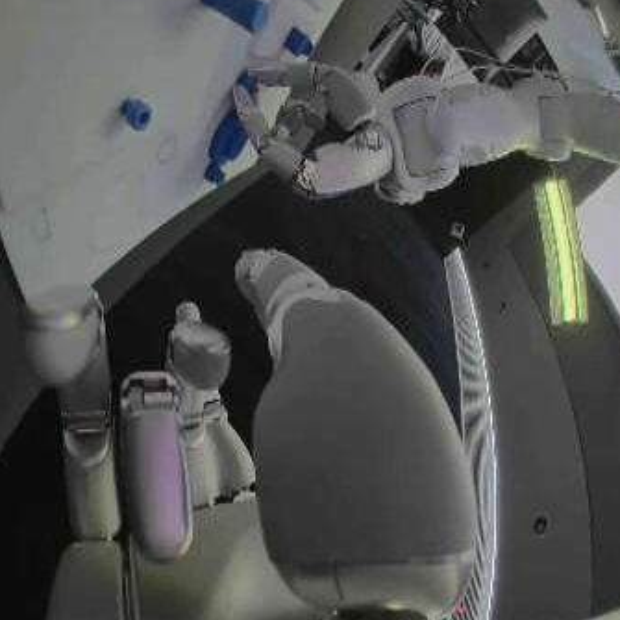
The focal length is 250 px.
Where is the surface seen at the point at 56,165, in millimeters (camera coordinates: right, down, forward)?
(-122, -66, 76)

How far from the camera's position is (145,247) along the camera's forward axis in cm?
26.3

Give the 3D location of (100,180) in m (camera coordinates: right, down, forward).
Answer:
(-0.128, -0.073, 0.116)

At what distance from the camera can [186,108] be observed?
15.8 centimetres

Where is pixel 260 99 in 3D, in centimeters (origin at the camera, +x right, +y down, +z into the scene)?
(-5.0, -20.9, 26.7)

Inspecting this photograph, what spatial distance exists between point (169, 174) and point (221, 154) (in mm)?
74

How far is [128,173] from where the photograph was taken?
14.0cm

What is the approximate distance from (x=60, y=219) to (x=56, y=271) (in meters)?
0.036

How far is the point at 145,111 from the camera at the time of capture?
0.328 feet

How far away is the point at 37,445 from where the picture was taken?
0.130m

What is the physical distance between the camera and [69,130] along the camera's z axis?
0.074 metres

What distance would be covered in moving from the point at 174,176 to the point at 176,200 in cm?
4.0

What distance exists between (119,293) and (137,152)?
16.6 cm

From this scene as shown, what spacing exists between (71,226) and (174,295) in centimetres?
20.2

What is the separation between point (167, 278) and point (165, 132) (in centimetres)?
18.8

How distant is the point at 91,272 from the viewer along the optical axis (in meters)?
0.156

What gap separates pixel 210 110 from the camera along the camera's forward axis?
0.631 ft

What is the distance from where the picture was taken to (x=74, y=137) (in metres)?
0.080
